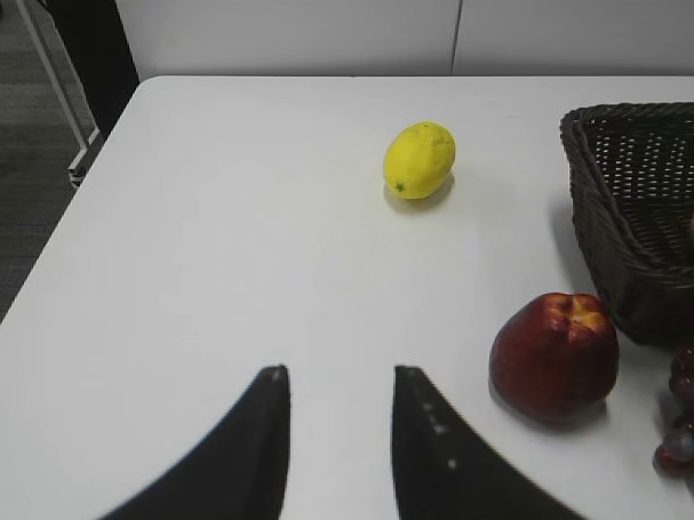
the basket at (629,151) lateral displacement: Right 23.1 cm.
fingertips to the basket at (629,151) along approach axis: 34.6 cm.
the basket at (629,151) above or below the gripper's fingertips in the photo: Above.
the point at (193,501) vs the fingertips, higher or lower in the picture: Lower.
